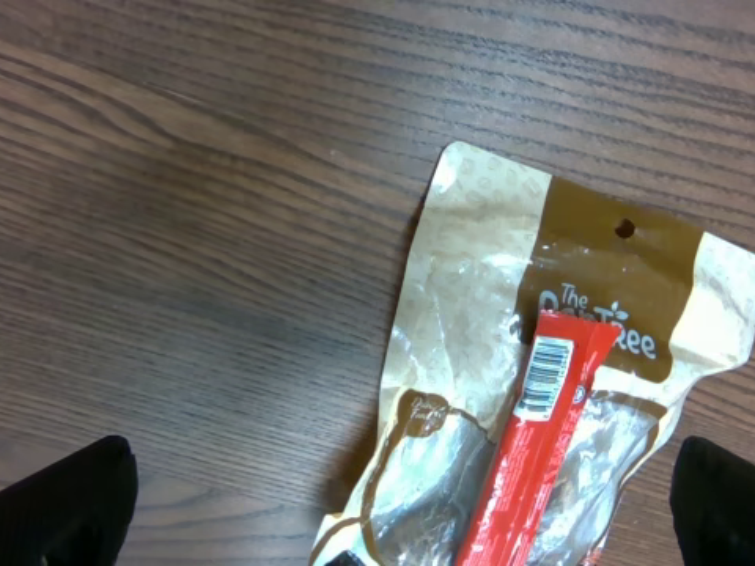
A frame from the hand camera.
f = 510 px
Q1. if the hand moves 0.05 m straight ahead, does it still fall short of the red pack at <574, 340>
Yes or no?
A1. Yes.

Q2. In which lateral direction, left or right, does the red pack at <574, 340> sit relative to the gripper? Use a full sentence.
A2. To bring the tool in line with the red pack at <574, 340>, nudge it right.

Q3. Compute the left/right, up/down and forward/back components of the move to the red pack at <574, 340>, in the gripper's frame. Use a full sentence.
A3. In gripper coordinates, the offset from the fingertips to the red pack at <574, 340> is 0.065 m to the right, 0.027 m down and 0.087 m forward.

